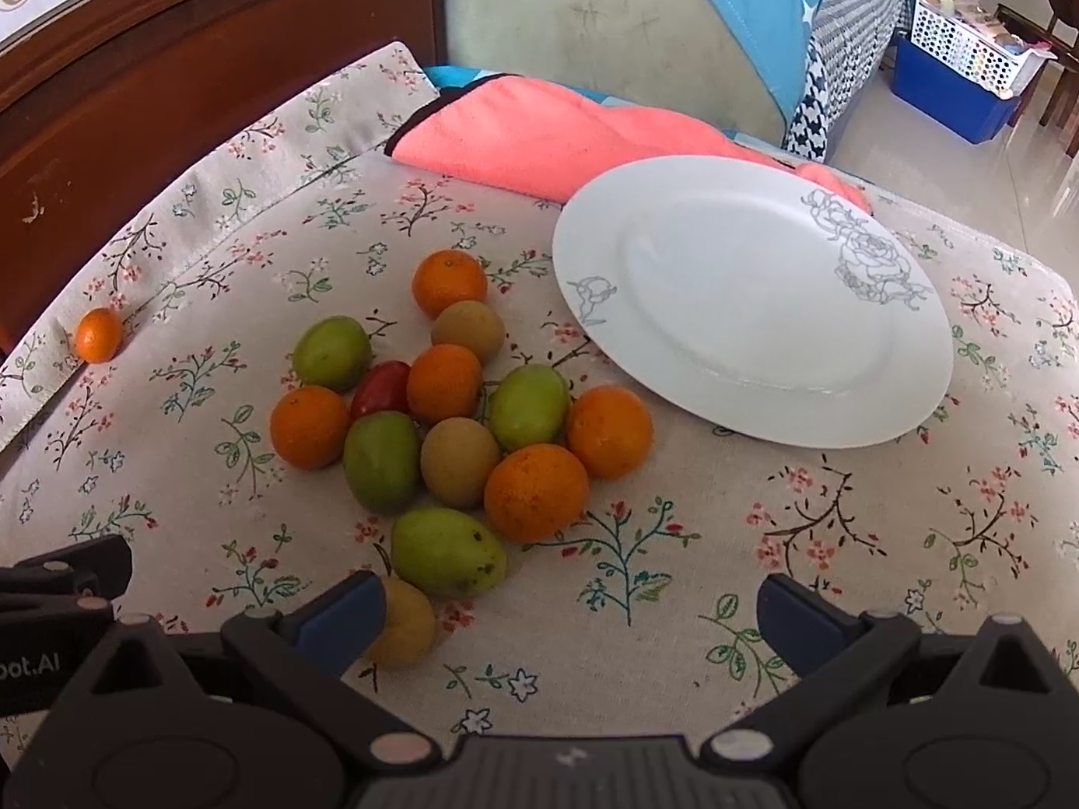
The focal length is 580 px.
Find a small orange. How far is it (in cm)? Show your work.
Pixel: (537, 488)
Edges: (487, 519), (582, 465)
Size in the image = √((582 - 487)² + (519 - 465)²) = 109 px
Real size ≈ 3.4 cm
Distance = focal length · real size / size in the image = 580 · 3.4 / 109 = 18.1 cm
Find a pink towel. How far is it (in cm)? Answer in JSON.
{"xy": [520, 134], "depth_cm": 30.7}
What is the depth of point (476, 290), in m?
0.239
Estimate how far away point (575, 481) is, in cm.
18.2
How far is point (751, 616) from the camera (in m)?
0.183
